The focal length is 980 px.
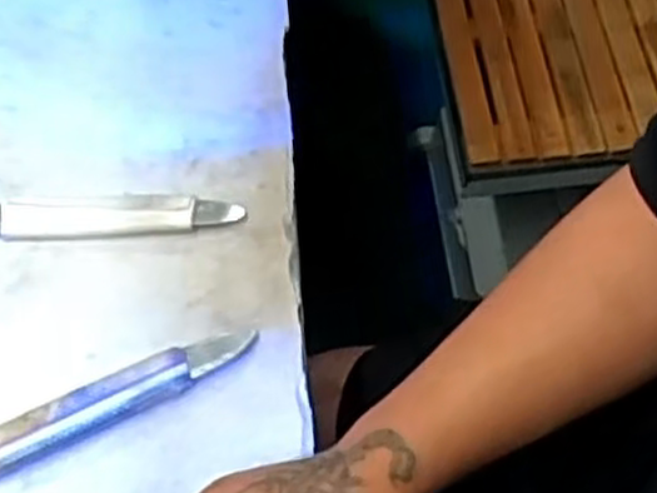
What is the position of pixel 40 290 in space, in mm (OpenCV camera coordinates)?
(-169, 26, 602)

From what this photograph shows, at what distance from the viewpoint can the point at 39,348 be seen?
586 mm

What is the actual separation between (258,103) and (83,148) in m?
0.116

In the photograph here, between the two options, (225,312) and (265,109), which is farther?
(265,109)

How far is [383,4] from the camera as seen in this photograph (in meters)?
1.873

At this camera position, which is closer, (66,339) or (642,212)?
(642,212)

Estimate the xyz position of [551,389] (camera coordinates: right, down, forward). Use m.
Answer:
(0.109, 0.070, 0.472)

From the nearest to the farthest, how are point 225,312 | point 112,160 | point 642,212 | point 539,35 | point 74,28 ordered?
point 642,212 → point 225,312 → point 112,160 → point 74,28 → point 539,35

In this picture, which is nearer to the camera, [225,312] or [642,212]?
[642,212]

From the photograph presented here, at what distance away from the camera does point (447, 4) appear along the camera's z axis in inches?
40.63

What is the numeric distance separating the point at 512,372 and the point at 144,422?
20.7cm

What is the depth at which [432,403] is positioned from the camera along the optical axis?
47.3 centimetres

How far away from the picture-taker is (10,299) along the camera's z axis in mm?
601

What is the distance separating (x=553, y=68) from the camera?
99.2cm

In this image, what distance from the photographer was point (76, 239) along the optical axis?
612mm

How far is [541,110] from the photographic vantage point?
960 mm

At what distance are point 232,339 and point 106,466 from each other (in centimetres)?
9.4

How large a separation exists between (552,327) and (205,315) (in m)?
0.216

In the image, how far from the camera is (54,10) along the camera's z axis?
71.8cm

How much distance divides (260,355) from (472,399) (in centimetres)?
14.4

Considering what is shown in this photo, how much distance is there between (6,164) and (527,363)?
360 mm

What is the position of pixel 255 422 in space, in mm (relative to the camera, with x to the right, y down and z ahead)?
(-39, 97, 552)

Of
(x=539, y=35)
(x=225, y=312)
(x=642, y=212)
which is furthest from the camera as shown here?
(x=539, y=35)
